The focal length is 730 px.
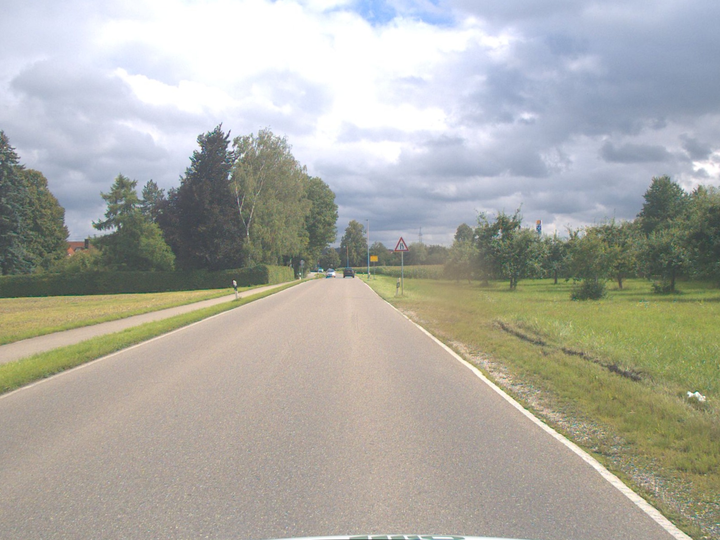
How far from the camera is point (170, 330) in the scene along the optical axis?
1839 cm

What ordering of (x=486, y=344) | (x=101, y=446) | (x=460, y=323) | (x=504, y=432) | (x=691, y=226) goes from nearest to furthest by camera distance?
1. (x=101, y=446)
2. (x=504, y=432)
3. (x=486, y=344)
4. (x=460, y=323)
5. (x=691, y=226)

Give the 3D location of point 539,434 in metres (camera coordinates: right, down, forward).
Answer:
(1.68, 1.46, 6.78)

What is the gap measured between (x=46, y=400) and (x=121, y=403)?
3.40 feet

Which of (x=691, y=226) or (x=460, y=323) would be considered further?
(x=691, y=226)

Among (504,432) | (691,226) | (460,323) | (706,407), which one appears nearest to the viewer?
(504,432)

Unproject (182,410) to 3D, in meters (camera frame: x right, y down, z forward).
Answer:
(-1.95, 1.46, 7.99)

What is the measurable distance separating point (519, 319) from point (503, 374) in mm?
9005

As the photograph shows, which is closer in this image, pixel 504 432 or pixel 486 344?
pixel 504 432

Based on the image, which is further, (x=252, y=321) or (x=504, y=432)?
(x=252, y=321)

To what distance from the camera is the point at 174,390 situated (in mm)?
9259

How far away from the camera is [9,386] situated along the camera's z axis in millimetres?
9611

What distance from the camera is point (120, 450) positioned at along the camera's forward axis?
622 cm

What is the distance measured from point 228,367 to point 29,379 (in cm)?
280

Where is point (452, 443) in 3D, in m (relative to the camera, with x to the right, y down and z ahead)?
(0.82, 1.46, 6.40)

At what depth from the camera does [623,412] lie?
795 cm

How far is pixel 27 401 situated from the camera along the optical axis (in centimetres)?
869

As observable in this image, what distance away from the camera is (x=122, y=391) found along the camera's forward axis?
9.32 m

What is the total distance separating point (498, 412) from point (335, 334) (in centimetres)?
899

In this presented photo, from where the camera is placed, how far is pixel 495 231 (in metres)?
61.1

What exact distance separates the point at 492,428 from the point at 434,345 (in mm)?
7223

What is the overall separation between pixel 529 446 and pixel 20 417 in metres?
5.38

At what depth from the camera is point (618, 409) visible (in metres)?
8.09
